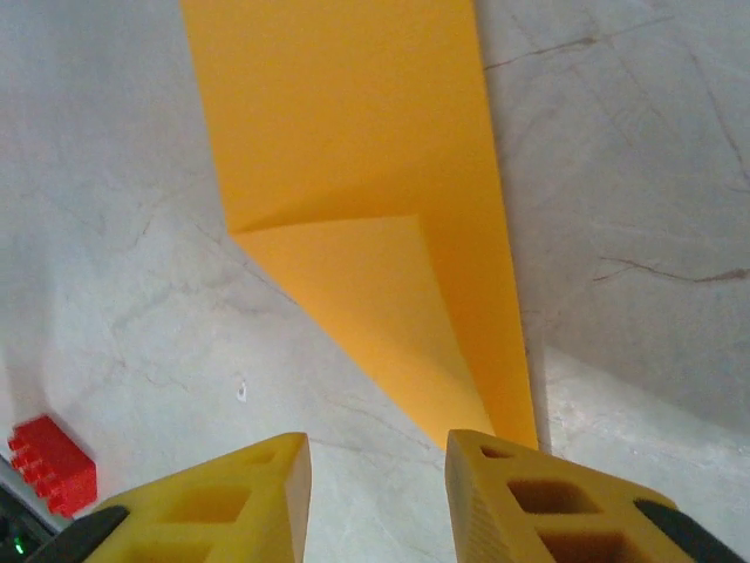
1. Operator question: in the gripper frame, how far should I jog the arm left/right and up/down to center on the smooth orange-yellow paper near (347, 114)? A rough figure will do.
Left by 1 cm; up by 6 cm
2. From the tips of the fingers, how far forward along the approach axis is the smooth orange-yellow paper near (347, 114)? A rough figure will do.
7 cm
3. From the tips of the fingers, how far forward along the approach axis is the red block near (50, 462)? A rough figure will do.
13 cm
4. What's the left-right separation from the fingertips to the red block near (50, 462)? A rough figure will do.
Left by 20 cm
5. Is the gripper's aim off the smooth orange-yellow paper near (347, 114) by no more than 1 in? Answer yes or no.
No
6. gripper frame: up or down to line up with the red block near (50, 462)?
Down
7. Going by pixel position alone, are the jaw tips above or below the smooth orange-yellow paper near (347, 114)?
Below
